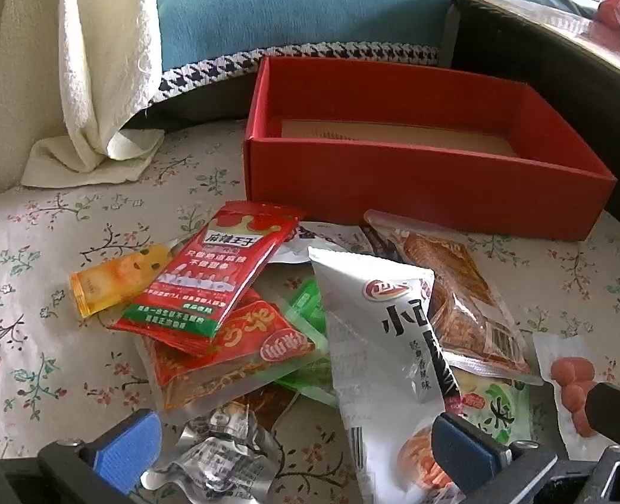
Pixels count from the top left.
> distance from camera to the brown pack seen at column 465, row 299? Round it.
23 cm
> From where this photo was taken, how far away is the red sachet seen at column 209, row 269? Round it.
25 cm
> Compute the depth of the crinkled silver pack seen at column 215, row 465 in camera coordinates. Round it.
17 cm
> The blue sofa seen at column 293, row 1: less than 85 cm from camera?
yes
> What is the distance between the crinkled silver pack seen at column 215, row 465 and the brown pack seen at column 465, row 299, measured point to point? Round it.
16 cm
